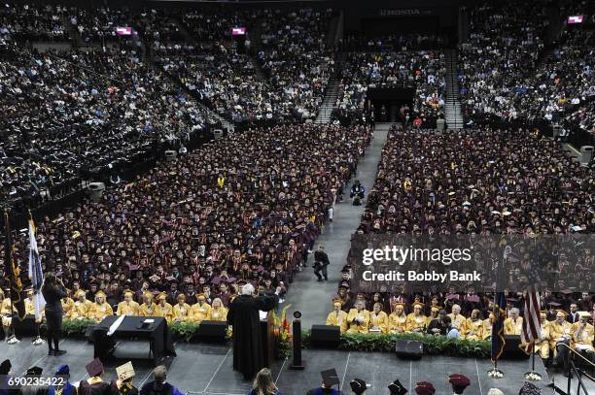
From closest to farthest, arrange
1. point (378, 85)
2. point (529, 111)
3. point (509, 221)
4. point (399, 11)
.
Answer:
point (509, 221) < point (529, 111) < point (378, 85) < point (399, 11)

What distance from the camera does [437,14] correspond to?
59.5 meters

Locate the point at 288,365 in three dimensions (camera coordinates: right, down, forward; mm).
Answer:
(-165, 3000, 11461)

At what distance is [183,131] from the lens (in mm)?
41812

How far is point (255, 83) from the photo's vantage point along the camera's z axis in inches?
2073

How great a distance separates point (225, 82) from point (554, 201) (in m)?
35.0

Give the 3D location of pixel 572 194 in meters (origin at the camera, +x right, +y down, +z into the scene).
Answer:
(9.56, -0.10, 22.36)

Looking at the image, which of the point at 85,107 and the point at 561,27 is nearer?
the point at 85,107

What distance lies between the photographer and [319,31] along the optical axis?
194 feet

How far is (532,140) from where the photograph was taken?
1342 inches

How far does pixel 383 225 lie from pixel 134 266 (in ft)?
24.7

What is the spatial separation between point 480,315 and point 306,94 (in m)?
38.3

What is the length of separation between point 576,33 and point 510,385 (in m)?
46.1

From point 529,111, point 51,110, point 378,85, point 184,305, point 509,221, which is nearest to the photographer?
point 184,305

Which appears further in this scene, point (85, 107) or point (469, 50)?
point (469, 50)

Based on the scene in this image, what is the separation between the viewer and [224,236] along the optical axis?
20.6 meters

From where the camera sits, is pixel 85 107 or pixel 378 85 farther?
pixel 378 85

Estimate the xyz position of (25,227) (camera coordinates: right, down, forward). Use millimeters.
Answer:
(-10090, 1119, 23859)

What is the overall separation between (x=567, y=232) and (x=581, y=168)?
9.60m

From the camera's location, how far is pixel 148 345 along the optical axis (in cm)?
1195

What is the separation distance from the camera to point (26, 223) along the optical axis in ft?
78.8

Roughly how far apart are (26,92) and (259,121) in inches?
630

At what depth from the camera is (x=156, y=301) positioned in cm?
1527
